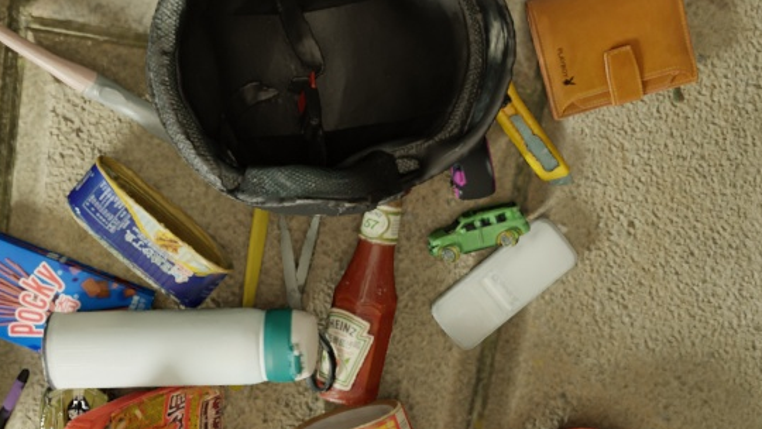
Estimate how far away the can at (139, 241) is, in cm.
109.9
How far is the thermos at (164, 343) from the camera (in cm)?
109.1
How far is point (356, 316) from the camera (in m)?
1.100
